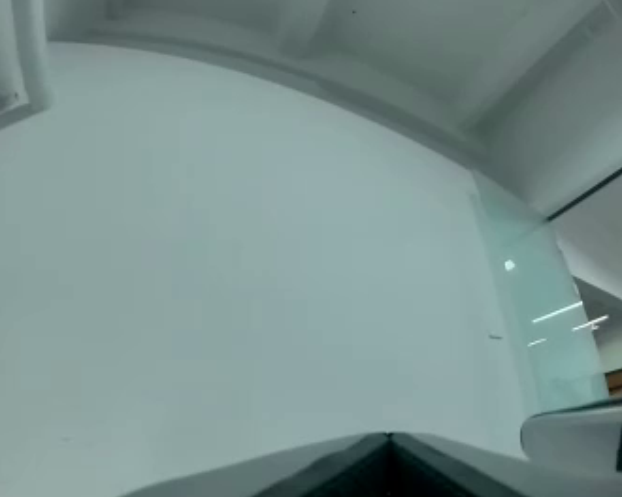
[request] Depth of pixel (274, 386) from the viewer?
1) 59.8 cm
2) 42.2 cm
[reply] 1
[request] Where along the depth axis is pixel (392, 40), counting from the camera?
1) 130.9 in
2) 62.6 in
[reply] 2
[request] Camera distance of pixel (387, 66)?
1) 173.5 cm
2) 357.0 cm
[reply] 1
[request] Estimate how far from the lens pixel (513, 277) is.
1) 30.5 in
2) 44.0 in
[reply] 2
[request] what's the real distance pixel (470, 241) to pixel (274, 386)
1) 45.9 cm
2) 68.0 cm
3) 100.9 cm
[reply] 3
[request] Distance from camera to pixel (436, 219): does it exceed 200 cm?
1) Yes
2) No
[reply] 2
